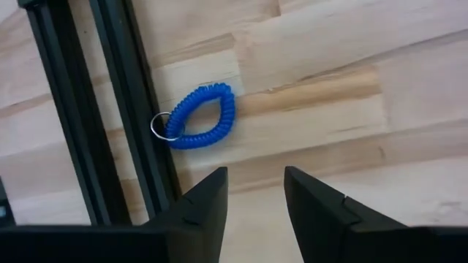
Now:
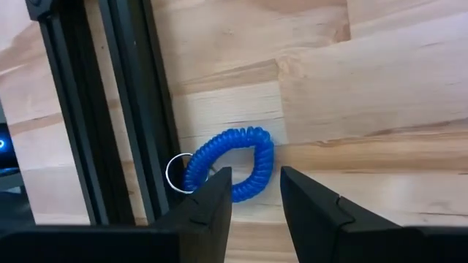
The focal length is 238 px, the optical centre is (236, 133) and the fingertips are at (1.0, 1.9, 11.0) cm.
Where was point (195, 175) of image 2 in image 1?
[174, 128]
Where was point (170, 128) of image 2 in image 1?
[151, 95]
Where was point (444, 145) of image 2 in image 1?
[345, 81]
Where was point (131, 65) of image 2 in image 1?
[118, 40]
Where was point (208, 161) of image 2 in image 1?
[185, 113]
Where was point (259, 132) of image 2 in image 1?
[223, 87]
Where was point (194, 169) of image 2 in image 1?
[173, 122]
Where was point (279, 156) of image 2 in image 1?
[239, 105]
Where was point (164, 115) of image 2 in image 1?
[146, 85]
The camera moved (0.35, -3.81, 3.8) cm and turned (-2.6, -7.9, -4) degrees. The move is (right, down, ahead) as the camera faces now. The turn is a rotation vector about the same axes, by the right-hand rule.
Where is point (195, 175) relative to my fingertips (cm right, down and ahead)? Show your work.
In image 1: (174, 128)
Lens distortion: small
Corrected for the turn = (174, 128) rotated by (2.6, 7.9, 4) degrees = (209, 114)
Shift in y = 114 - 175 = -61 px
Pixels from centre = 114 - 133 = -19 px
Depth = (focal length * move down - pixels from centre * move ahead) / shift = (238 * (-3.81) - (-19) * 3.8) / (-61) = (-906.78 - (-72.2)) / (-61) = -834.58 / (-61) = 13.7 cm
Right of the camera = (x - centre x) * depth / focal length = (195 - 236) * 13.7 / 238 = -2.4 cm
Down from the camera = (y - centre y) * depth / focal length = (175 - 133) * 13.7 / 238 = 2.4 cm
Offset = (right, down, depth) - fingertips = (-2.4, 2.4, 13.7) - (1.0, 1.9, 11.0) = (-3.4, 0.5, 2.7) cm
Would the fingertips close on that exact spot? no
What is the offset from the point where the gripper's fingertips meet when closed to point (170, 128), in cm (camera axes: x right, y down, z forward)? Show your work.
In image 1: (151, 95)
Lens distortion: small
Corrected for the turn = (151, 95) rotated by (2.6, 7.9, 4) degrees = (189, 81)
Shift in y = 81 - 128 = -47 px
Pixels from centre = 81 - 133 = -52 px
Depth = (focal length * move down - pixels from centre * move ahead) / shift = (238 * (-3.81) - (-52) * 3.8) / (-47) = (-906.78 - (-197.6)) / (-47) = -709.18 / (-47) = 15.1 cm
Right of the camera = (x - centre x) * depth / focal length = (170 - 236) * 15.1 / 238 = -4.2 cm
Down from the camera = (y - centre y) * depth / focal length = (128 - 133) * 15.1 / 238 = -0.3 cm
Offset = (right, down, depth) - fingertips = (-4.2, -0.3, 15.1) - (1.0, 1.9, 11.0) = (-5.2, -2.2, 4.1) cm
Would the fingertips close on that exact spot? no
